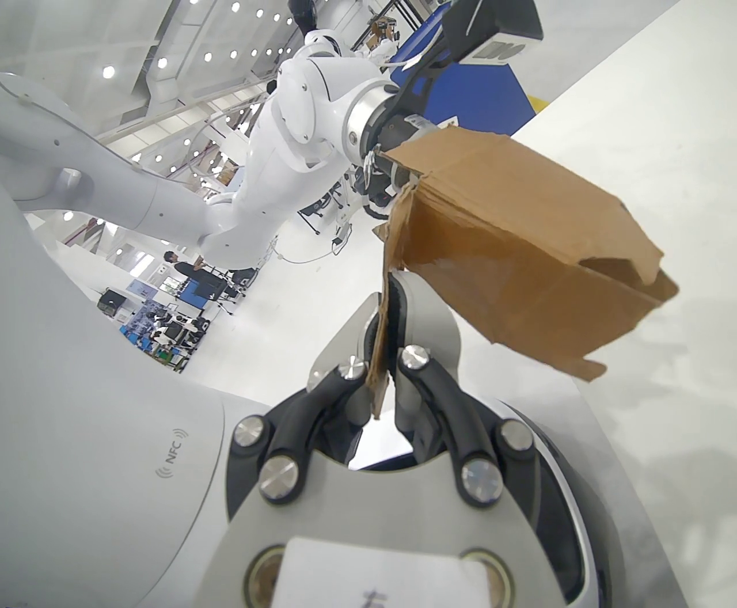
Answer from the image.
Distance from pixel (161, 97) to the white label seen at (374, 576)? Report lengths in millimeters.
6779 millimeters

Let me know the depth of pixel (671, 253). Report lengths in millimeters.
The camera is 256 millimeters from pixel (671, 253).

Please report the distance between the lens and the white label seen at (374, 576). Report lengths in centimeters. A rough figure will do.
Maybe 4 centimeters.

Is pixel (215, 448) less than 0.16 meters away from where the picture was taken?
No

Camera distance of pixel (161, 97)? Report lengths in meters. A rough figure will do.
Looks like 4.61 meters.

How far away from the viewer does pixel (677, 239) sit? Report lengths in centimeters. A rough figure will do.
It's roughly 26 centimeters from the lens.

